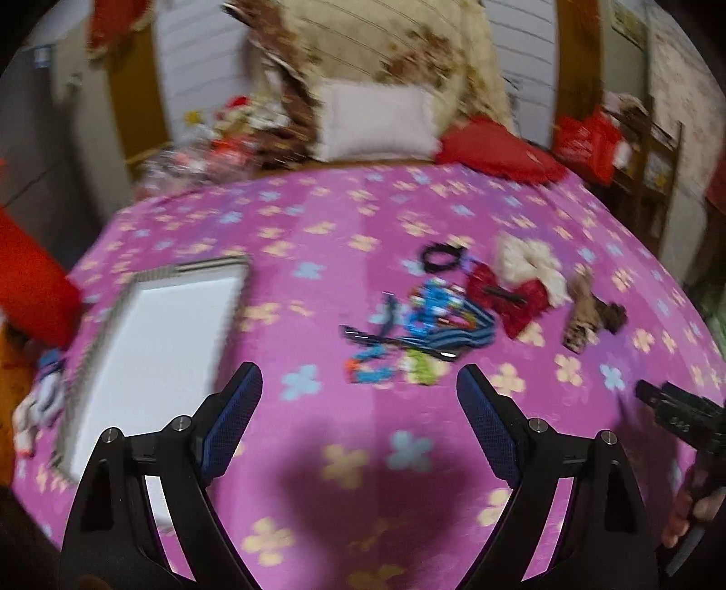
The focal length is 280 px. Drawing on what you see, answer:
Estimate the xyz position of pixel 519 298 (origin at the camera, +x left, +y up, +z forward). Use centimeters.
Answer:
(-17.9, -0.2, 27.5)

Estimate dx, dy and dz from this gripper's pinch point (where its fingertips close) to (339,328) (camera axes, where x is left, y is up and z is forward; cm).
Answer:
(2.1, 0.1, 16.4)

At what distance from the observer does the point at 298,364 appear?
264 mm

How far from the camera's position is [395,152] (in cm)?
81.7

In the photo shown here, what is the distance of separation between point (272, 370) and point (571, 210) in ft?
2.259

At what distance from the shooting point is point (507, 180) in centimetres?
61.2

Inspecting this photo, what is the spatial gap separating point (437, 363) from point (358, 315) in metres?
0.101

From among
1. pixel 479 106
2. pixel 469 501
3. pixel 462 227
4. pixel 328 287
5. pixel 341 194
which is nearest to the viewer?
pixel 469 501

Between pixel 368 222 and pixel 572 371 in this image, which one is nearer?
pixel 572 371

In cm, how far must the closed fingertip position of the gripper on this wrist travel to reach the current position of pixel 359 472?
11.6

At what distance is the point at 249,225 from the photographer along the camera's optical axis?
47.7 centimetres

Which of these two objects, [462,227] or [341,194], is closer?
[462,227]

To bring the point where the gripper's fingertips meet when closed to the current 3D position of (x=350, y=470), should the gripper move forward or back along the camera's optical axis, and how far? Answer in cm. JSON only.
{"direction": "forward", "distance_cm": 5.7}

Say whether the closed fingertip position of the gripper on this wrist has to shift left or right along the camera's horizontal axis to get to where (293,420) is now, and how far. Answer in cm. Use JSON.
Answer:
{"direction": "left", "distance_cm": 5.6}

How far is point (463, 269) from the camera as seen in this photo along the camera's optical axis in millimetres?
355

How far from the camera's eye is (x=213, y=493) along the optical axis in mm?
166

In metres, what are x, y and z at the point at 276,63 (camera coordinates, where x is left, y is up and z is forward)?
(0.276, 0.774, 0.657)

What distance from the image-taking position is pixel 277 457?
0.196m

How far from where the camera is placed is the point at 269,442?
8.07 inches

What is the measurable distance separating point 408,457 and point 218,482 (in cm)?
16.1

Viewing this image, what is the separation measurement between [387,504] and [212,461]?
0.162 metres

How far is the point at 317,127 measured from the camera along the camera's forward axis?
82.2cm

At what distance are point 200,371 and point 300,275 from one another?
0.177 metres

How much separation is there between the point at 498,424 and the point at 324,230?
0.411 meters

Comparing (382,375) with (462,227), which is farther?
(462,227)

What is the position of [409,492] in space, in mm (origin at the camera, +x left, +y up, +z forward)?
(-38, -148, 172)

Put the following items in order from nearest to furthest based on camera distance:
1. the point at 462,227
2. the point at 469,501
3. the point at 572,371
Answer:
the point at 469,501
the point at 572,371
the point at 462,227
